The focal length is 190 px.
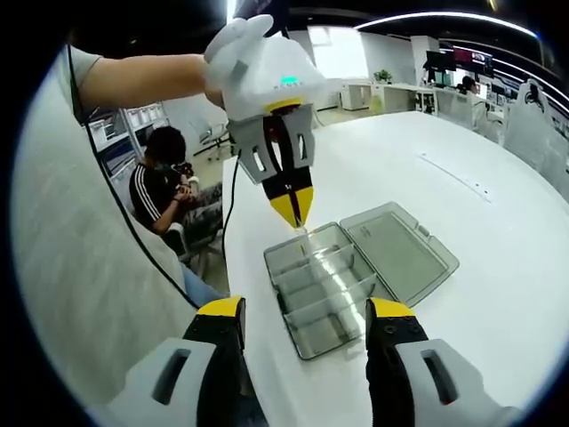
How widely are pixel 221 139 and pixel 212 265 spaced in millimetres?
3237

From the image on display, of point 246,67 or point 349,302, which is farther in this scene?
point 349,302

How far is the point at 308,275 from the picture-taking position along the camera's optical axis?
0.247 m

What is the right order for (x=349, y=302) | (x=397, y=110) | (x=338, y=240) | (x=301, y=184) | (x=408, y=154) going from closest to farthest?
(x=301, y=184)
(x=349, y=302)
(x=338, y=240)
(x=408, y=154)
(x=397, y=110)

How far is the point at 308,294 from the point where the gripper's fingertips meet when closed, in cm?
12.9

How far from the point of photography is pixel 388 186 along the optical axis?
38.6 cm

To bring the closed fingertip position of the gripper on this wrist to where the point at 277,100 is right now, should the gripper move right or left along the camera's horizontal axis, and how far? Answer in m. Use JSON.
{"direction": "left", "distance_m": 0.024}

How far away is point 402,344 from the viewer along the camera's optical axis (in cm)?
5.7

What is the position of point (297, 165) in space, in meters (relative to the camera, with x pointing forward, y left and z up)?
(0.183, 0.001, 0.052)

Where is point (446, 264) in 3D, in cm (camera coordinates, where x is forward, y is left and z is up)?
(19.9, -21.1, -6.8)

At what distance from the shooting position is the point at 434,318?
169 mm

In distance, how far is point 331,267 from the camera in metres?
0.268

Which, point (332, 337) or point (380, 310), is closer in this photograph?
point (380, 310)

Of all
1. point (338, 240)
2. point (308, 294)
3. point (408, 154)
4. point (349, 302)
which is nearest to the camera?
point (349, 302)

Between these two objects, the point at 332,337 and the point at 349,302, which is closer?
the point at 332,337

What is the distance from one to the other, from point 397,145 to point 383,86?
11.272 ft

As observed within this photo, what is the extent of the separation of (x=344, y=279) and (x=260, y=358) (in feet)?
0.520

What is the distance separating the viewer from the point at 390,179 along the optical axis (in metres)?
0.405

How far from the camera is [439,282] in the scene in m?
0.184

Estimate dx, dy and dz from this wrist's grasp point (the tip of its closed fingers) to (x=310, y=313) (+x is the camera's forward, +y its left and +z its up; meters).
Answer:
(0.067, -0.003, -0.055)

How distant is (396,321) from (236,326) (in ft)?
0.259

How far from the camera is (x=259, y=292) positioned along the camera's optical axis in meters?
0.264

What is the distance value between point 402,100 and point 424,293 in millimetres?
4266

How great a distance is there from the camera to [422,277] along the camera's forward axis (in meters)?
0.203

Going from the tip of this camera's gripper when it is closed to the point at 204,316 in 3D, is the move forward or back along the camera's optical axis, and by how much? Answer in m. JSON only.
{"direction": "back", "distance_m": 0.050}

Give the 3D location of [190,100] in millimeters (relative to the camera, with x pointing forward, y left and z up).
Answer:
(3014, 2331, 2517)

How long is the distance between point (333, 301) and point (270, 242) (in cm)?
17.5
